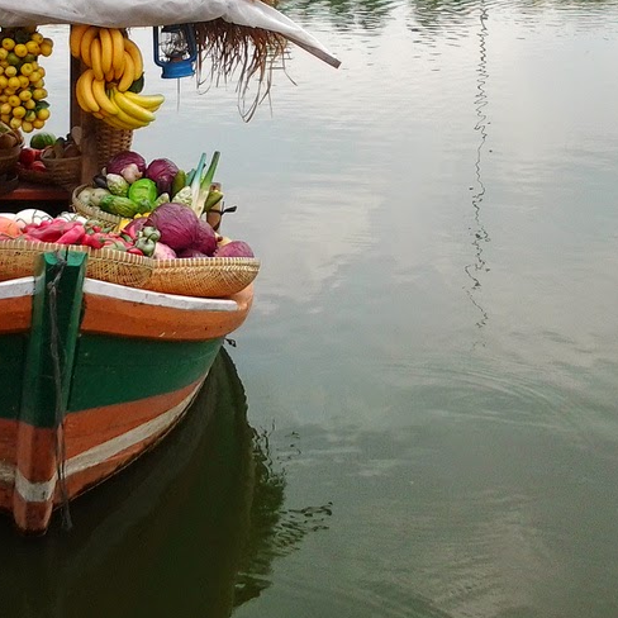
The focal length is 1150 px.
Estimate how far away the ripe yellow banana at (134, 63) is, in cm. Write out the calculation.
Endpoints: (130, 38), (126, 90)
Actual span ≈ 25.2 cm
Apparent span = √((130 - 126)² + (90 - 38)²) = 52 px
Distance = focal length · actual span / apparent span = 1150 · 25.2 / 52 = 557.3 cm
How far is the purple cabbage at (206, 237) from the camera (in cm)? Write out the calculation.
Endpoints: (202, 218), (192, 255)
Actual span ≈ 16.6 cm
Apparent span = √((202 - 192)² + (255 - 218)²) = 38 px
Distance = focal length · actual span / apparent span = 1150 · 16.6 / 38 = 502.4 cm
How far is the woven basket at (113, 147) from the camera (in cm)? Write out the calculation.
Endpoints: (99, 120), (99, 169)
Actual span ≈ 25.2 cm
Apparent span = 169 - 120 = 49 px
Distance = focal length · actual span / apparent span = 1150 · 25.2 / 49 = 591.4 cm
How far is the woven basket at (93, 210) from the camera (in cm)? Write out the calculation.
Endpoints: (72, 194), (131, 219)
Actual span ≈ 29.4 cm
Apparent span = √((131 - 72)² + (219 - 194)²) = 64 px
Distance = focal length · actual span / apparent span = 1150 · 29.4 / 64 = 528.3 cm
